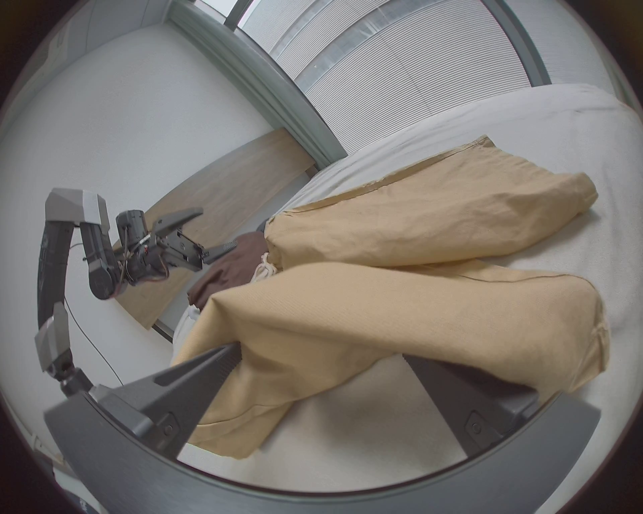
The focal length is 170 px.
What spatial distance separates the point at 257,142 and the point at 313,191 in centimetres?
71.8

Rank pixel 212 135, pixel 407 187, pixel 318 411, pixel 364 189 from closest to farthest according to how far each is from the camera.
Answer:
pixel 318 411 → pixel 407 187 → pixel 364 189 → pixel 212 135

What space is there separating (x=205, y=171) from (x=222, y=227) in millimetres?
349

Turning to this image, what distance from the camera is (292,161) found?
1176 mm

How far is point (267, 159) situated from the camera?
3.446ft

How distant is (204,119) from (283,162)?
0.646m

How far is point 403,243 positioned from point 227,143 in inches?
51.35

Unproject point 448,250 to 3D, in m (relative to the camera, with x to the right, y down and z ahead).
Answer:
(0.090, -0.005, 0.105)

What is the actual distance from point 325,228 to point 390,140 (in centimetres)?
75.1

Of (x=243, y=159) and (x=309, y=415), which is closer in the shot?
(x=309, y=415)

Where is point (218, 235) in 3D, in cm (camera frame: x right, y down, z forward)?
(-53.2, -11.5, 82.2)

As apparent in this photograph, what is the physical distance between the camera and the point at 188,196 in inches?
29.15

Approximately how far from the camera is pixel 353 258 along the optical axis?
143 millimetres

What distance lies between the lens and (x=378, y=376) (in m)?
0.092

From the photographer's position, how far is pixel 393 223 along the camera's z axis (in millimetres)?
138

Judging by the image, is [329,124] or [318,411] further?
[329,124]

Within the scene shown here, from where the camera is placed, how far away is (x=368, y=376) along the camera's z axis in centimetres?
9.6

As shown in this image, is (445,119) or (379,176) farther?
(445,119)

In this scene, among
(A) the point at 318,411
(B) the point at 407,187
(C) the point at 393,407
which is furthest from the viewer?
(B) the point at 407,187

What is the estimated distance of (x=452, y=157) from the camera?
0.690 ft

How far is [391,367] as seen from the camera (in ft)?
0.303

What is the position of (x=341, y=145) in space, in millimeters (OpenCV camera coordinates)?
(151, -837, 1156)

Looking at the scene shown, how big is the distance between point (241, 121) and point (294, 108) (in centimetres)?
39.8
